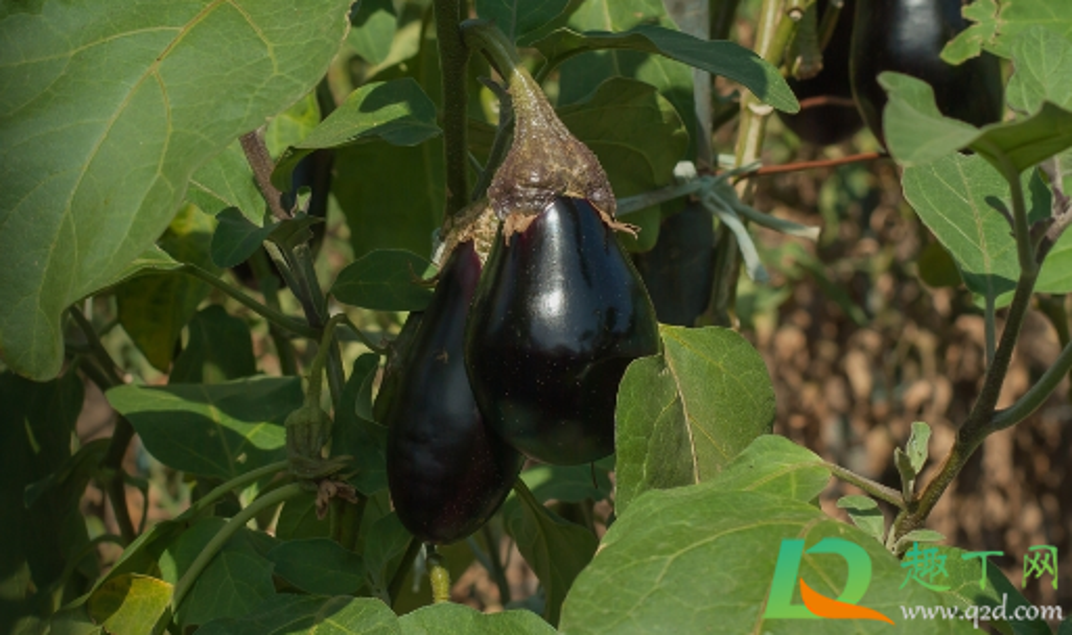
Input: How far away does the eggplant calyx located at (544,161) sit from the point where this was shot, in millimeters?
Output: 817 millimeters
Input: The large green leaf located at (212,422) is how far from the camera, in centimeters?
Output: 107.2 centimeters
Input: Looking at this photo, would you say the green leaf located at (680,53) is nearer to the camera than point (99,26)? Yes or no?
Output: No
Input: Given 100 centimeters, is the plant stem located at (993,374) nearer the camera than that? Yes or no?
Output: Yes
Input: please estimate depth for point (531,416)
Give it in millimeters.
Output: 792 millimeters
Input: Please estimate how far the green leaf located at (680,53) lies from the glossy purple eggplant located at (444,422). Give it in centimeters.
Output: 20.6 centimeters
